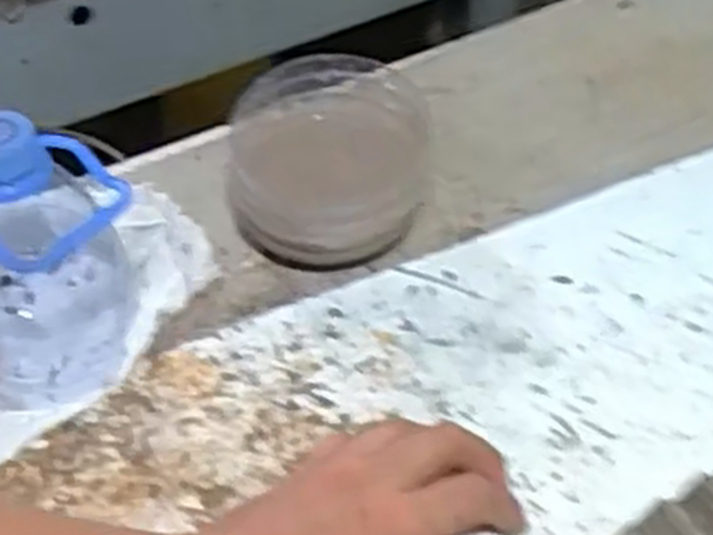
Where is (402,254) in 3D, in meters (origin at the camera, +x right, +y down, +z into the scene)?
(0.024, -0.007, 0.590)

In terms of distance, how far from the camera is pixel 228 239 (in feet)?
2.001

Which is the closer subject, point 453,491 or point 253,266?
point 453,491

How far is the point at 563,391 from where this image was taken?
0.523 metres

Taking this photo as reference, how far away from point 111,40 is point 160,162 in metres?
1.086

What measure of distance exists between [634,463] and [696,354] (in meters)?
0.070

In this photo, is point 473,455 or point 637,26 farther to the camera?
point 637,26

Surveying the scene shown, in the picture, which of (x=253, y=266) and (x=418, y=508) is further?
(x=253, y=266)

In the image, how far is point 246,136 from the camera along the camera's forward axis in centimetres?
65.5

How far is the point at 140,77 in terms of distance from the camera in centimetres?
173.2

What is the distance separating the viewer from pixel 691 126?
0.661 m

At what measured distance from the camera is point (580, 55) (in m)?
0.719

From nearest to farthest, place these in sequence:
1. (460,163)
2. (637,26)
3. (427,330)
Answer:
(427,330), (460,163), (637,26)

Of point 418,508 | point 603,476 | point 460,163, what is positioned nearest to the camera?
point 418,508

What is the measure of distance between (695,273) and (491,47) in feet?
0.793

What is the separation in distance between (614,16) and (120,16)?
3.463 feet

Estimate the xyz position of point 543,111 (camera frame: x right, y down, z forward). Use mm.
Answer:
(110, -93, 678)

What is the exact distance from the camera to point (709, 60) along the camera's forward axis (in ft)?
2.321

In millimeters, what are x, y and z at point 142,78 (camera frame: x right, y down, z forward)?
(-335, -296, 1732)

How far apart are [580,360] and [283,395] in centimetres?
14.1

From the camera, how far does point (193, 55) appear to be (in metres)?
1.731

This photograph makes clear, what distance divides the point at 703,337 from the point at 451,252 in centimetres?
12.9

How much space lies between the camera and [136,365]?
537 mm
